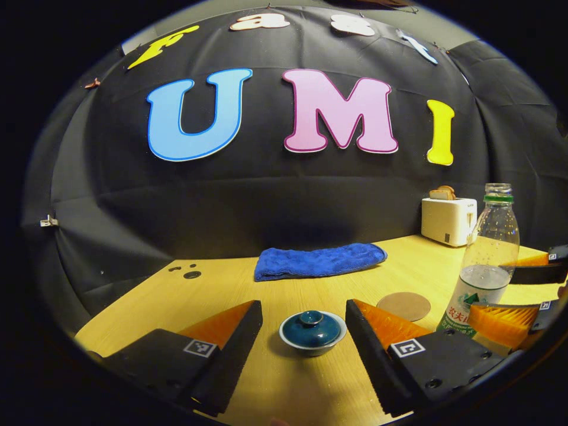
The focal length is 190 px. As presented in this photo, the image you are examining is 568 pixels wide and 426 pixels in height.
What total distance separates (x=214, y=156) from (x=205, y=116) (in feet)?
0.449

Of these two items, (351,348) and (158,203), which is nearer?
(351,348)

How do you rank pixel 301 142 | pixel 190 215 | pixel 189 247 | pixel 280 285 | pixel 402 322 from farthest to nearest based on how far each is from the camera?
pixel 189 247, pixel 190 215, pixel 301 142, pixel 280 285, pixel 402 322

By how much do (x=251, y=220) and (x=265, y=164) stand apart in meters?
0.187

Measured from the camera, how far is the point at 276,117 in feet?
1.520

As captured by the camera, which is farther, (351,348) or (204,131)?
(204,131)

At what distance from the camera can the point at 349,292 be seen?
337mm

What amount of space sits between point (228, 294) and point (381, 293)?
32.3 cm

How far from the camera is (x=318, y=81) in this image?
43.1 centimetres

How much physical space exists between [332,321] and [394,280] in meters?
0.254

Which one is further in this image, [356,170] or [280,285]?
[356,170]

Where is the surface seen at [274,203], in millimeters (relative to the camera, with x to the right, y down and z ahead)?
(-27, -29, 543)

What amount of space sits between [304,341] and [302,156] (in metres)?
0.477

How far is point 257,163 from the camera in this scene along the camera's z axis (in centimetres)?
50.0

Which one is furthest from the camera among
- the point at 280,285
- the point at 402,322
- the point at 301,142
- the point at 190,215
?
the point at 190,215

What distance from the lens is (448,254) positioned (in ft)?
1.280

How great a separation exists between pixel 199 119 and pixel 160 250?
1.658 feet

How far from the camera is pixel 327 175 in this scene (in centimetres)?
52.4

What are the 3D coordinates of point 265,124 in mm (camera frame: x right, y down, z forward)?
(-54, -271, 468)

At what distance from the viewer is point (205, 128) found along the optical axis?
43.9 centimetres

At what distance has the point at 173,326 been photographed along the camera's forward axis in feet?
0.781

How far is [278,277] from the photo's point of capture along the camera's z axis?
448 mm

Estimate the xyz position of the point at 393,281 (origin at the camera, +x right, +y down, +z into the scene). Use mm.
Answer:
(234, 169, 340)
